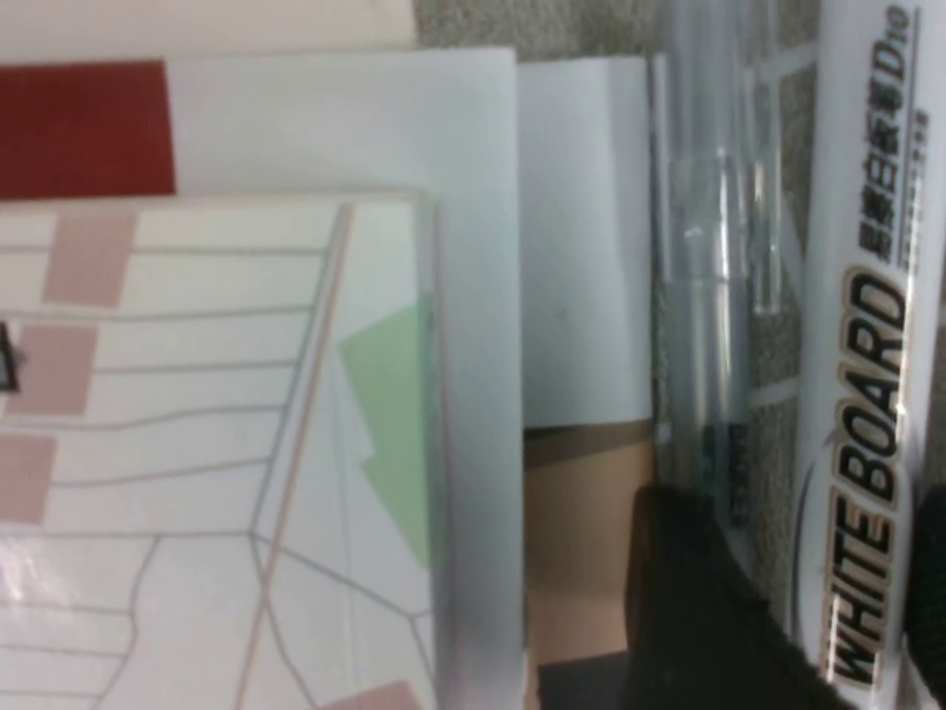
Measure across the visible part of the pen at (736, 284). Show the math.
Real size ≈ 1.5 cm
Opposite edges: (664, 286), (778, 283)
Apparent size = sqrt((778 - 664)^2 + (286 - 283)^2) = 114 px
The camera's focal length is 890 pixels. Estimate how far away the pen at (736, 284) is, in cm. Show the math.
Distance = focal length * real size / apparent size = 890 * 1.5 / 114 = 11.7 cm
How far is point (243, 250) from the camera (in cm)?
8.4
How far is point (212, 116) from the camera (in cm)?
9.3
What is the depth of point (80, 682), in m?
0.096
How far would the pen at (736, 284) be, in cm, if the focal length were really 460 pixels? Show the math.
Distance = focal length * real size / apparent size = 460 * 1.5 / 114 = 6.1 cm
